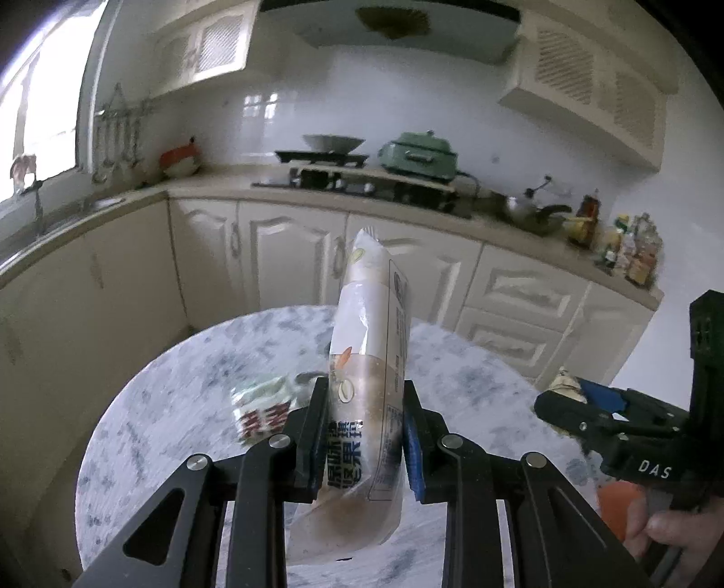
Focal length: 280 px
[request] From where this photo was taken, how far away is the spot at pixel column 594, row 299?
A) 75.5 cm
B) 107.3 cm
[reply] A) 75.5 cm
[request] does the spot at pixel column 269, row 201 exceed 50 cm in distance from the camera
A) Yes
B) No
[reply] A) Yes
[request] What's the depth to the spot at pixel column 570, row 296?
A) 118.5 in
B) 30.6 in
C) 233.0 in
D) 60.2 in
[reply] B) 30.6 in
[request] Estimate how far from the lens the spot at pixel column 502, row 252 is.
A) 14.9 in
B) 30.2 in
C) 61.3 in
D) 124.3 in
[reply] B) 30.2 in
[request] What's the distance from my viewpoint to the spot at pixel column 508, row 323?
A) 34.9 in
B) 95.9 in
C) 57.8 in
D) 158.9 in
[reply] A) 34.9 in
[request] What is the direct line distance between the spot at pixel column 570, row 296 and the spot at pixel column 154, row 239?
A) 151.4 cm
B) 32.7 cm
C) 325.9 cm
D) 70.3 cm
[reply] A) 151.4 cm
